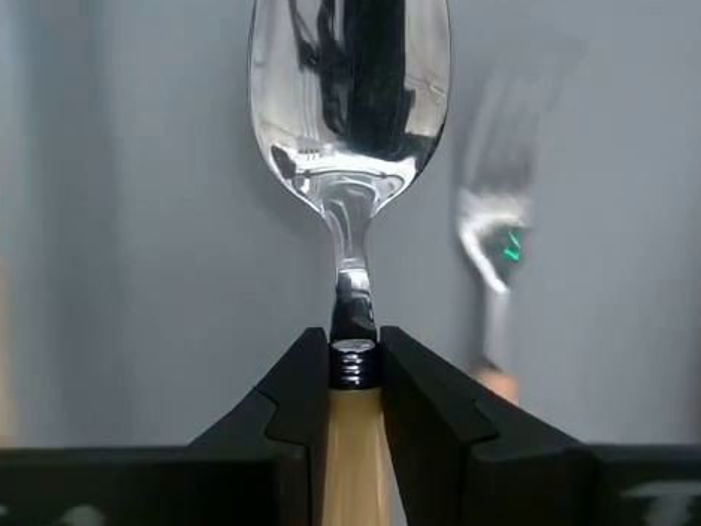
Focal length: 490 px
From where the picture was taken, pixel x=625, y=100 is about 16.3 cm away.
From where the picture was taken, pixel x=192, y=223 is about 11.9 cm away.
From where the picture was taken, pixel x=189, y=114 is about 11.6 cm away.
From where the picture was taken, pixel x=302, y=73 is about 9.1 cm away.
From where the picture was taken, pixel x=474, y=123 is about 14.5 cm away.
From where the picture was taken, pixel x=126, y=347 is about 11.7 cm away.
